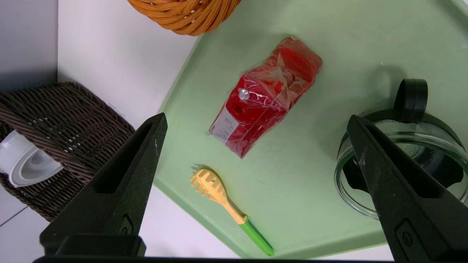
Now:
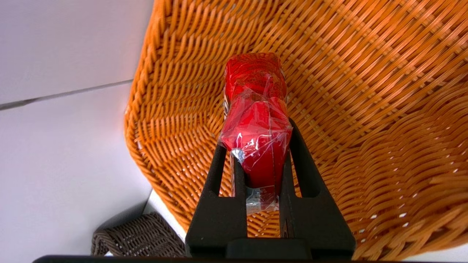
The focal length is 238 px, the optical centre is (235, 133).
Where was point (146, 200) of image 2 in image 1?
[57, 65]
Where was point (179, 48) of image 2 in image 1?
out of view
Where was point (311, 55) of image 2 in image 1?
out of view
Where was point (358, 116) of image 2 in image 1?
out of view
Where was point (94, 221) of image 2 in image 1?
out of view
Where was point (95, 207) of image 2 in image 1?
out of view
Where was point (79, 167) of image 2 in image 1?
out of view
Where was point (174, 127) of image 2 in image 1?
out of view
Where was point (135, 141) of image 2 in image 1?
out of view
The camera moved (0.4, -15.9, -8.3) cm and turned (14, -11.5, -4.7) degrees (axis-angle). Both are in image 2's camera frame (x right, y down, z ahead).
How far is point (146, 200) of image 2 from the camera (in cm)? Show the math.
Match in image 1: (57, 65)
Lens distortion: small
With the camera's turn undone = (57, 65) rotated by (-14, 11.5, 4.7) degrees = (131, 119)
Parallax in y = 119 - 200 = -81 px
Pixels from centre = 119 - 133 = -14 px
Depth = (focal length * move down - pixels from centre * move ahead) / parallax = (238 * (-15.9) - (-14) * (-8.3)) / (-81) = (-3784.2 - 116.2) / (-81) = -3900.4 / (-81) = 48.2 cm
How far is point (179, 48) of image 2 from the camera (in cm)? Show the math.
Match in image 1: out of view, so can't triangulate
Estimated depth: about 18.3 cm
